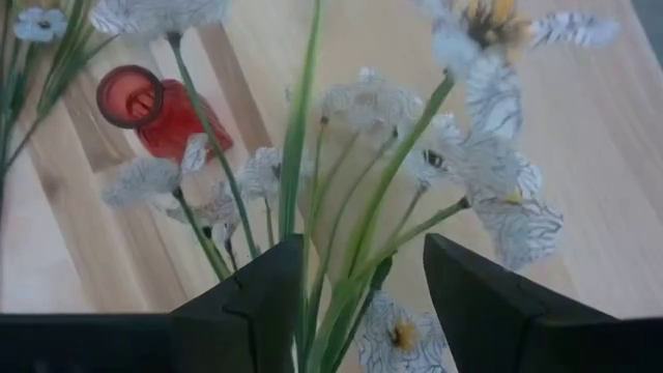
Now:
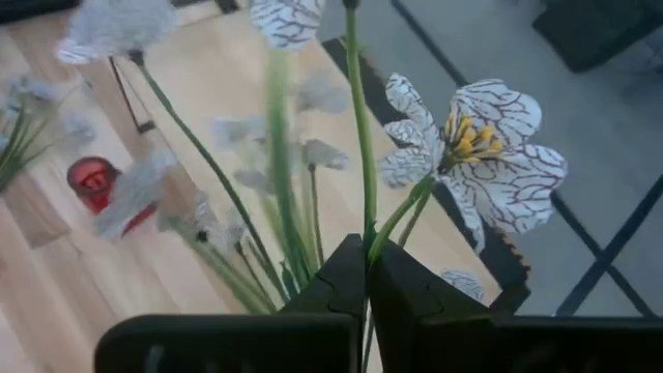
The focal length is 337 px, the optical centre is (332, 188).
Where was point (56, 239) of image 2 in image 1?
[119, 164]
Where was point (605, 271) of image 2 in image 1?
out of view
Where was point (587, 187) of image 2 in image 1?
out of view
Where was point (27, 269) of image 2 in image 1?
[88, 196]
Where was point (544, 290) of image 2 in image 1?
out of view
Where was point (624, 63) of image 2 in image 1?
out of view
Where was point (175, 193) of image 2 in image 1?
[261, 123]
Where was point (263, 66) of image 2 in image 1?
out of view
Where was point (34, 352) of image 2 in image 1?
[95, 293]
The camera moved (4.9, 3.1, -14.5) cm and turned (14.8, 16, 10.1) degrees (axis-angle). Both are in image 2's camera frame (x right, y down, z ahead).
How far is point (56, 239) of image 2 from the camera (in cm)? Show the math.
In image 1: (119, 164)
Lens distortion: small
Corrected for the turn = (119, 164) rotated by (-14.8, -16, -10.1) degrees = (-50, 318)
Parallax in x = -50 − 56 = -106 px
Pixels from centre = -50 − 332 = -382 px
Depth = (focal length × move right − pixels from centre × move ahead) / parallax = (337 × 4.9 − (-382) × (-14.5)) / (-106) = (1651.3 − 5539) / (-106) = -3887.7 / (-106) = 36.7 cm
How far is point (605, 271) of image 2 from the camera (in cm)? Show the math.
In image 1: out of view, so can't triangulate
Depth by eye ≈ 175.0 cm
